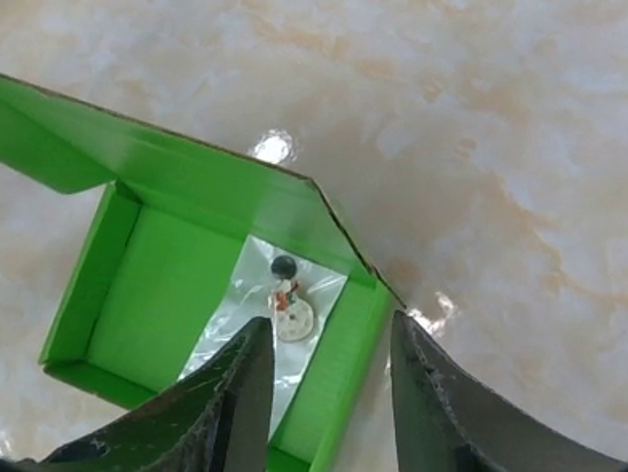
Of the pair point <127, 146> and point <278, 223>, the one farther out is point <278, 223>.
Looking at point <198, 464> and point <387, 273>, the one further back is point <387, 273>.
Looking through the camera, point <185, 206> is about 27.0 centimeters away.
